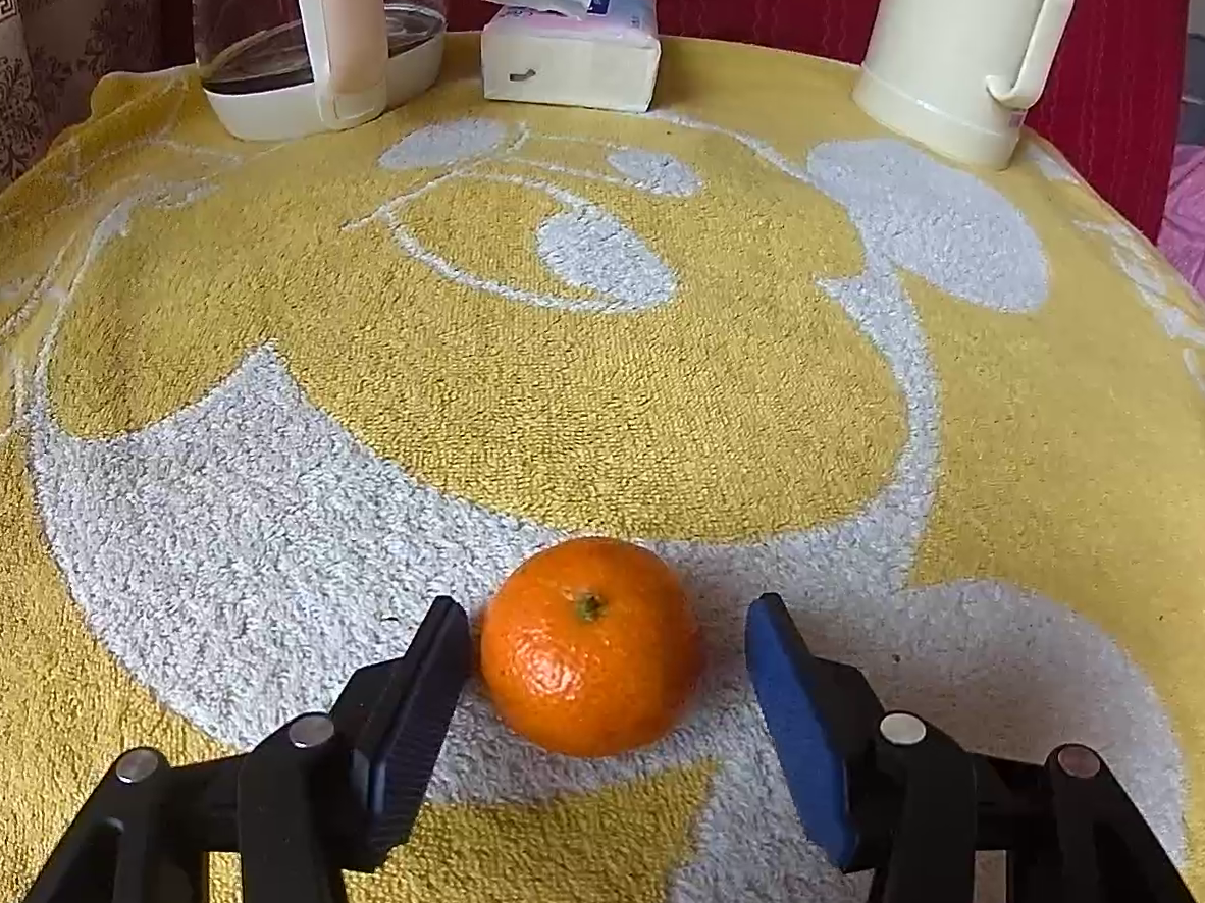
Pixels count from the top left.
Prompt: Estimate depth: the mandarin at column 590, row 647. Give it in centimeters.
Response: The mandarin at column 590, row 647 sits about 9.3 cm away.

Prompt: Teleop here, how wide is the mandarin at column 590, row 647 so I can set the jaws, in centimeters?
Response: I'd put it at 3.8 cm.

